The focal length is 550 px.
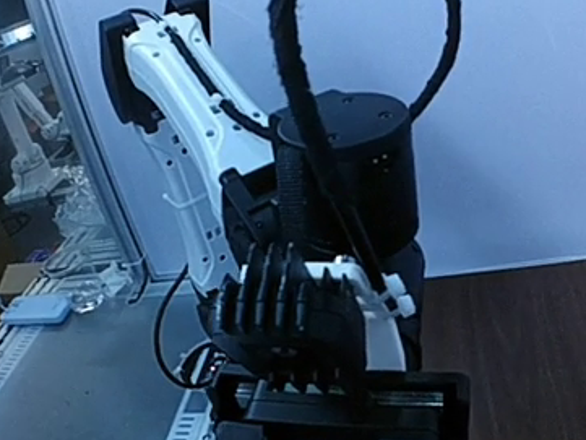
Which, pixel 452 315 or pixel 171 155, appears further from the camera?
pixel 452 315

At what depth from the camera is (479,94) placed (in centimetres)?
66.0

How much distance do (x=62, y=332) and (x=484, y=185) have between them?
692mm

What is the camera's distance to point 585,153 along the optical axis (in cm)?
67.1

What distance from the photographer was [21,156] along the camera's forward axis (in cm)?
132.7

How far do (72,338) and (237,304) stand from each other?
2.567 feet

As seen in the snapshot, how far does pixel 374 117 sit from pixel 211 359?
555 mm

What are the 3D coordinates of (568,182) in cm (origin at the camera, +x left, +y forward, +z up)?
(-38.1, 69.7, 5.3)

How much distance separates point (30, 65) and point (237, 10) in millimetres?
449

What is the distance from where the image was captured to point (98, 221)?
3.587 feet

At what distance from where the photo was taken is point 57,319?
2.809 ft

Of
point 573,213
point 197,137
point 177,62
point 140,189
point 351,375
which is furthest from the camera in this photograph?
point 140,189

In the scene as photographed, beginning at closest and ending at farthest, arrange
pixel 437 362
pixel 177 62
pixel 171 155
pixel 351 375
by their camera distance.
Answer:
pixel 351 375 → pixel 177 62 → pixel 171 155 → pixel 437 362

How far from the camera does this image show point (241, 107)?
0.363m

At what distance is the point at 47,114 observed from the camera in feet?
4.200

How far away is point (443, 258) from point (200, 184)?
0.423 meters

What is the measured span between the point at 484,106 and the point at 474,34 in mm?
95

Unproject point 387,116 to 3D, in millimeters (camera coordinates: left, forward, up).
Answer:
(-39, 226, 44)

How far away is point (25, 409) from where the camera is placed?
2.267 ft

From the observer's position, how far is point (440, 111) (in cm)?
68.1

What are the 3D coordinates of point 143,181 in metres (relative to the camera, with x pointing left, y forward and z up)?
(0.228, 0.822, 0.060)

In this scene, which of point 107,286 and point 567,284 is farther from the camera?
point 107,286
